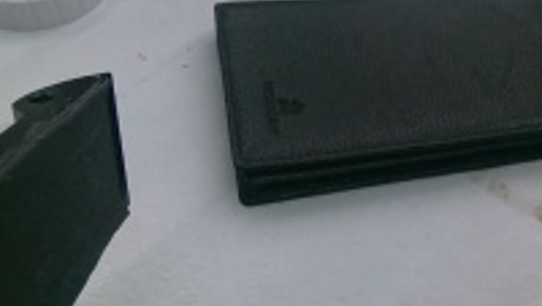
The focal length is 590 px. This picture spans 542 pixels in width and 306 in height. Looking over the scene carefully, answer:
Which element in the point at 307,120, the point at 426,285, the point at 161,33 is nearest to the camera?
the point at 426,285

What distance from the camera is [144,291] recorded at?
0.631 ft

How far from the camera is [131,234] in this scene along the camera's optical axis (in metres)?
0.20

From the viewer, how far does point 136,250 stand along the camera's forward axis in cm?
20.1

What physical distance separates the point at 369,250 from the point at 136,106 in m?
0.11

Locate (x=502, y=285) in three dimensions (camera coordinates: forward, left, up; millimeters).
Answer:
(189, -76, -43)

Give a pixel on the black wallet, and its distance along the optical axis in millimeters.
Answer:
(445,82), 222 millimeters

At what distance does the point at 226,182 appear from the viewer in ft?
0.71

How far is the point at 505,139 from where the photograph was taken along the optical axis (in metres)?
0.21

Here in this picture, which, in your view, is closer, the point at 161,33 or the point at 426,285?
the point at 426,285

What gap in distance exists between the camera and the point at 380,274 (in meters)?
0.19

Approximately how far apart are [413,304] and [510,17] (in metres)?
0.14

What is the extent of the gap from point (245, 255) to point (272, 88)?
0.06 meters

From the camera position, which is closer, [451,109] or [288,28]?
[451,109]

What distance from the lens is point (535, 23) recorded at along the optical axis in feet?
0.80

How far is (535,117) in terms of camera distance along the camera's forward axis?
21.0 cm

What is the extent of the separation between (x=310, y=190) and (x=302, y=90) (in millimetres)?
38

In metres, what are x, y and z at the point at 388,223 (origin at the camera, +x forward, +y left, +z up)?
(0.206, -0.041, -0.024)
